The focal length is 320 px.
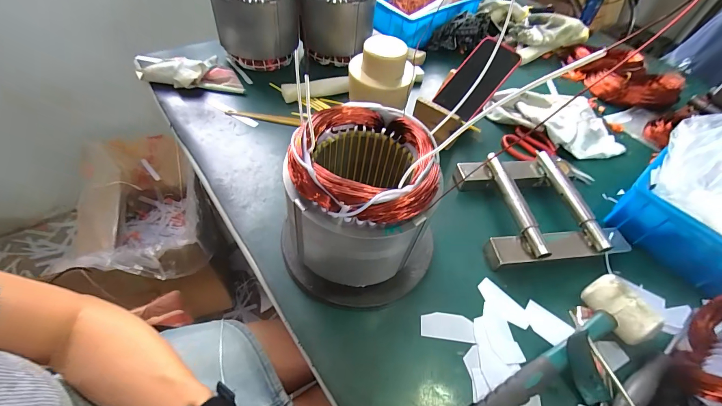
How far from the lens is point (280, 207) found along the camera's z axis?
45.2 centimetres

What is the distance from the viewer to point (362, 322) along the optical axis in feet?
1.21

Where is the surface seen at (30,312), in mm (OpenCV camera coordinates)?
(-272, 90, 264)

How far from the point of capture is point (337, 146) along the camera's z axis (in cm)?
34.6

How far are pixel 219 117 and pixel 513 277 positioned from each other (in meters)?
0.52

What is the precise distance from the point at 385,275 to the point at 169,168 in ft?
2.90

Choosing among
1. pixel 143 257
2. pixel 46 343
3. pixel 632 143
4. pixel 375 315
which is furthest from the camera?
pixel 143 257

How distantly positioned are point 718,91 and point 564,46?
320mm

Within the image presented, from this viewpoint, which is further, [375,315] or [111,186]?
[111,186]

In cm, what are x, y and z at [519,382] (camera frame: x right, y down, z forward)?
(16.1, 18.2, 32.7)

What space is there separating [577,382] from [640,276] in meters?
0.24

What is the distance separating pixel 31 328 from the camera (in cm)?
26.5

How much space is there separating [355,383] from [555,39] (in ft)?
2.96

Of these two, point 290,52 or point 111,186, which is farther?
point 111,186

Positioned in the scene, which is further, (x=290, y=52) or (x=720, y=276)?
(x=290, y=52)

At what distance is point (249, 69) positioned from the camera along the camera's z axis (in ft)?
2.04

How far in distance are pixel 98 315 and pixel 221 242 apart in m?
0.77

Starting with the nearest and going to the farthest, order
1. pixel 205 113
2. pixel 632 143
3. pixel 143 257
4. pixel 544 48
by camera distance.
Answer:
1. pixel 205 113
2. pixel 632 143
3. pixel 143 257
4. pixel 544 48

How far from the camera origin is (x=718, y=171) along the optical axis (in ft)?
1.52

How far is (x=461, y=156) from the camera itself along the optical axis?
572 millimetres

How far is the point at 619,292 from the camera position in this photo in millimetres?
373

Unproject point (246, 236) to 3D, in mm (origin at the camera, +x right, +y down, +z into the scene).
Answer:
(-152, 44, 426)

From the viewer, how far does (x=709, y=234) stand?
0.40 m
